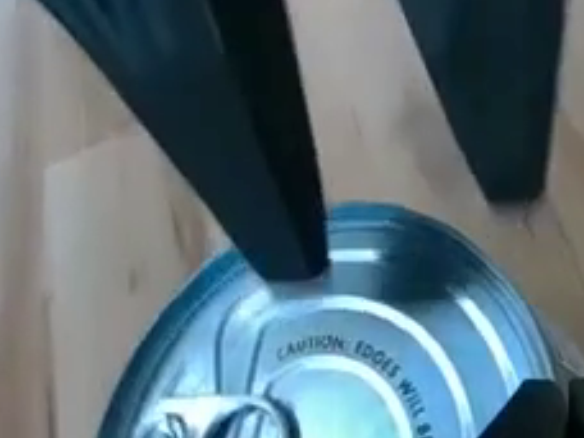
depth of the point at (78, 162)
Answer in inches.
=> Somewhere near 10.3 inches.
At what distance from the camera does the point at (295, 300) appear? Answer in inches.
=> 5.5 inches.
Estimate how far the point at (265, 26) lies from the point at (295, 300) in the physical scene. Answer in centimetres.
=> Roughly 4.8 centimetres.
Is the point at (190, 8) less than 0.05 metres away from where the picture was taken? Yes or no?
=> no
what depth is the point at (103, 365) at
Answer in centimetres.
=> 21.0 centimetres or so.
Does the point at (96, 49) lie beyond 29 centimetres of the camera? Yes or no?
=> no
